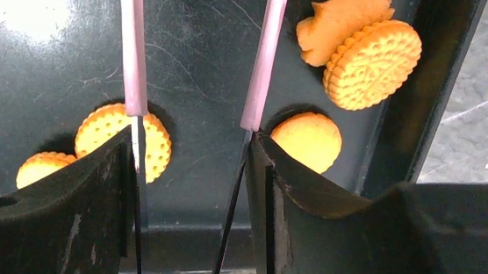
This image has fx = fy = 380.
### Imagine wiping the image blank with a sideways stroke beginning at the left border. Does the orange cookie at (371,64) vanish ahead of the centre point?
no

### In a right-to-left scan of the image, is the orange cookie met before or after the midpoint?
before

